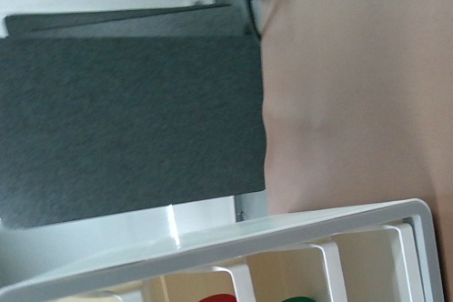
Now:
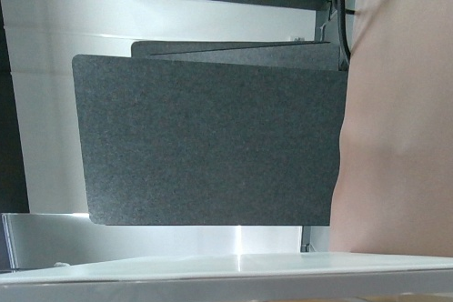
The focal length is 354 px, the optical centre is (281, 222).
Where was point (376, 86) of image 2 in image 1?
[288, 69]
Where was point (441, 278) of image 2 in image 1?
[355, 220]
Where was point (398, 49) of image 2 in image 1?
[303, 38]
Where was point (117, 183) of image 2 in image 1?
[27, 181]
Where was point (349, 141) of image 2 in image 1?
[272, 116]
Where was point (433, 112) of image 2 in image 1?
[337, 93]
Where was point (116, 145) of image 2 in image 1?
[16, 139]
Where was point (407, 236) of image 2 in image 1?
[332, 192]
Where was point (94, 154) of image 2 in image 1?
out of view
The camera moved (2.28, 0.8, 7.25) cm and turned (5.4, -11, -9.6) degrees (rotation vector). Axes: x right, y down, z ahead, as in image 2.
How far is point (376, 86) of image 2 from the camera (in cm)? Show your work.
Match in image 1: (288, 69)
Lens distortion: small
Without the rotation = (288, 69) rotated by (-5.4, 11, 9.6) degrees = (378, 112)
Parallax in y = 112 - 86 = 26 px
Pixels from centre = 112 - 222 = -110 px
Depth = (focal length * move down - pixels from centre * move ahead) / parallax = (354 * 0.8 - (-110) * 7.25) / 26 = (283.2 - (-797.5)) / 26 = 1080.7 / 26 = 41.6 cm
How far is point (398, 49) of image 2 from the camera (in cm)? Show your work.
Match in image 1: (303, 38)
Lens distortion: small
Without the rotation = (303, 38) rotated by (-5.4, 11, 9.6) degrees = (398, 84)
Parallax in y = 84 - 49 = 35 px
Pixels from centre = 84 - 222 = -138 px
Depth = (focal length * move down - pixels from centre * move ahead) / parallax = (354 * 0.8 - (-138) * 7.25) / 35 = (283.2 - (-1000.5)) / 35 = 1283.7 / 35 = 36.7 cm
